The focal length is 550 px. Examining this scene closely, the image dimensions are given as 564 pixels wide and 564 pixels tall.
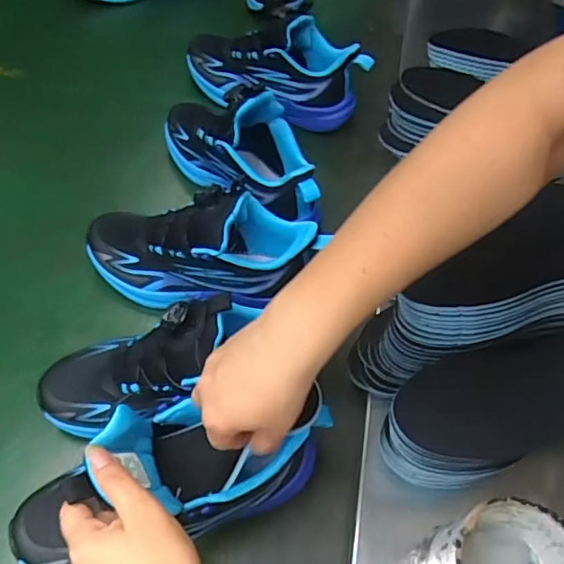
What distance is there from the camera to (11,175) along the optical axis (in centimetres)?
67.5

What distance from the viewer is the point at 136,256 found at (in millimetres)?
546

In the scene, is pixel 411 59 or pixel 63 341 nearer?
pixel 63 341

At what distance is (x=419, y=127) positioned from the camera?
63.6cm

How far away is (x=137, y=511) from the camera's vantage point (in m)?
0.312

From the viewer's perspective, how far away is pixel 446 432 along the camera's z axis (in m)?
0.404

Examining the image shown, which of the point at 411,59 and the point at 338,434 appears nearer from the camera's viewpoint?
the point at 338,434

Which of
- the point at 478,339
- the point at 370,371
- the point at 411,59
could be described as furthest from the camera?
the point at 411,59

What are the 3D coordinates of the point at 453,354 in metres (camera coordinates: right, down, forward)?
(0.136, 0.058, 0.437)

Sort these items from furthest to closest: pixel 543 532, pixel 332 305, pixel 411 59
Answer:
1. pixel 411 59
2. pixel 543 532
3. pixel 332 305

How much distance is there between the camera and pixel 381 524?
0.528m

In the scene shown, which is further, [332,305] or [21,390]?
[21,390]

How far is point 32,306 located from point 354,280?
414 mm

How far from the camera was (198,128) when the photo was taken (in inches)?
24.96

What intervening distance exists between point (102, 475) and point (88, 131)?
522 mm

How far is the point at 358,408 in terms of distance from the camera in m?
0.502

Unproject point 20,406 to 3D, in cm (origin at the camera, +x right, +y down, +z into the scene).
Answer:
(-24.5, 11.7, 51.3)

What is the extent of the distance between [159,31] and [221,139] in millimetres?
404

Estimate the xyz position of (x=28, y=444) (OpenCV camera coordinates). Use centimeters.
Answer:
(-22.6, 14.5, 48.9)

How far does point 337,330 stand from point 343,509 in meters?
0.240

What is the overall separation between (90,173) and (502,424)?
1.836ft

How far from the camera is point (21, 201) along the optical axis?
2.172ft

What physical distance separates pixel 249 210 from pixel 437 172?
276 millimetres
